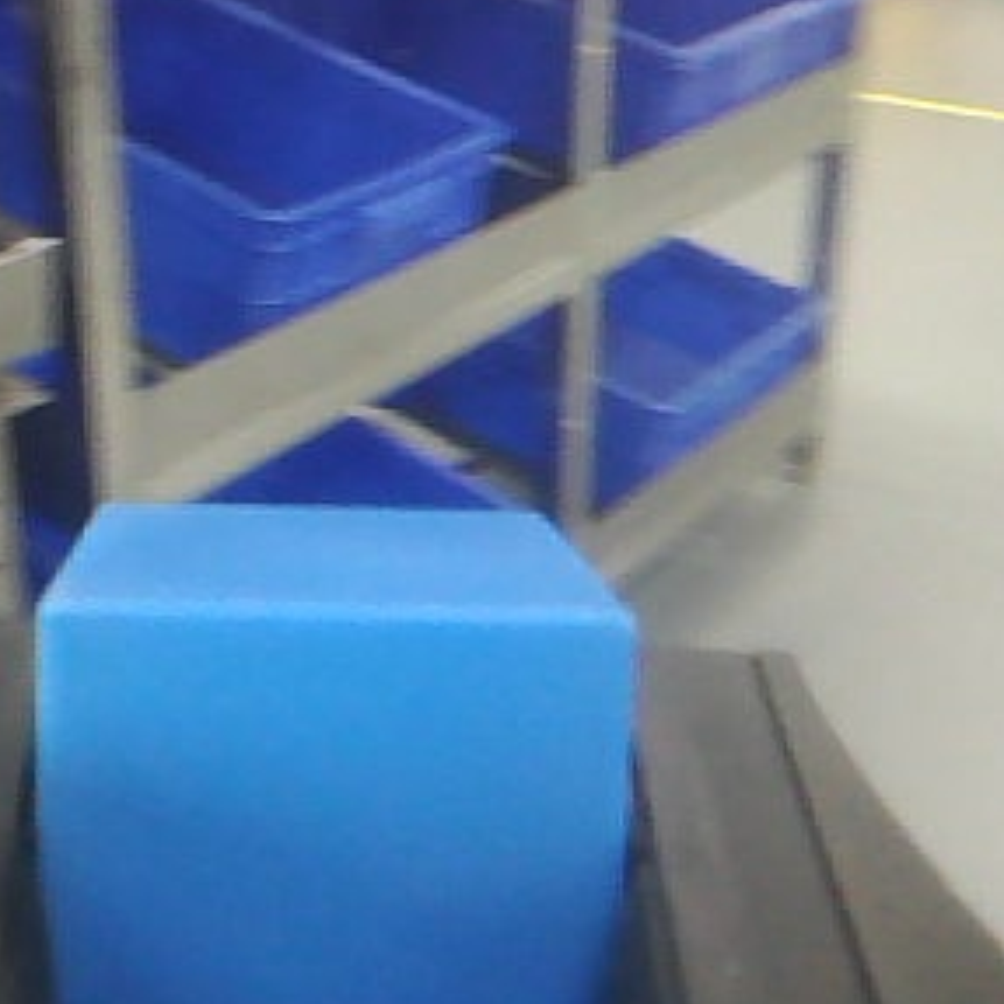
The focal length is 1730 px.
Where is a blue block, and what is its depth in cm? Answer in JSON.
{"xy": [334, 809], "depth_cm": 9.6}
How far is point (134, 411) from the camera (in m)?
1.24
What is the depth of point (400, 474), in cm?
172.4
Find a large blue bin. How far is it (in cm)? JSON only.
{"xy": [676, 306], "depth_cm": 225.2}
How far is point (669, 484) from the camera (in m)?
1.98
